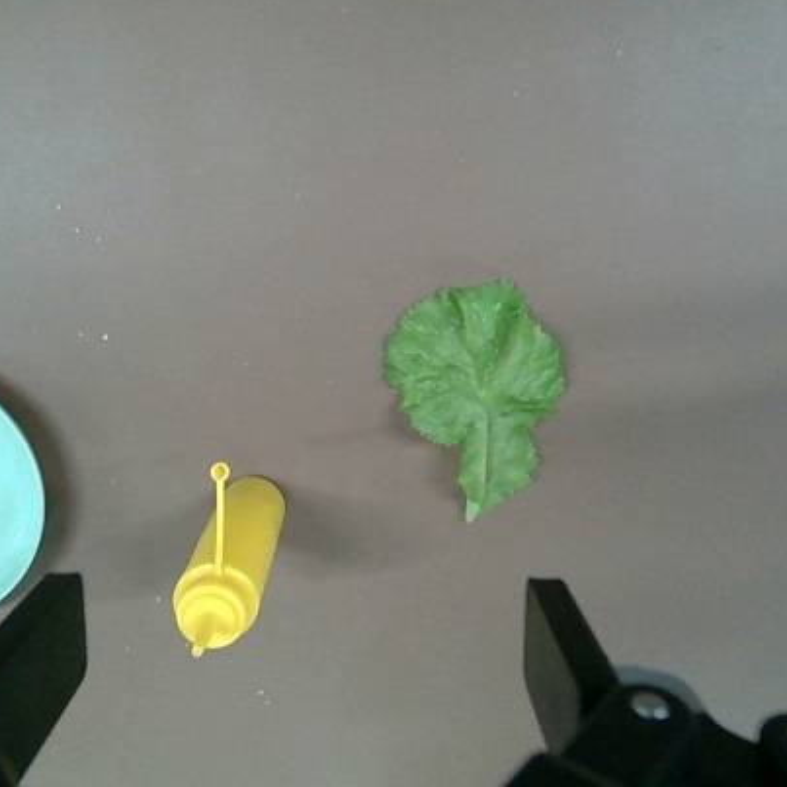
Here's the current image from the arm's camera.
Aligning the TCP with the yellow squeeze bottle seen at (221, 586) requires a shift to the left.
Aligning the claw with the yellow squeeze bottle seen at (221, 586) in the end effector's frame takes 6 centimetres left and 11 centimetres down.
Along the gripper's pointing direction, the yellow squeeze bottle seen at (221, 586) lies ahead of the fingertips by 23 centimetres.
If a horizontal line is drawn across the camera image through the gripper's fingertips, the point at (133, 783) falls below it.
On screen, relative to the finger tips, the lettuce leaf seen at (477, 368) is higher.
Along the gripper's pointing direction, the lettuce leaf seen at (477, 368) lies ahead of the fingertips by 35 centimetres.
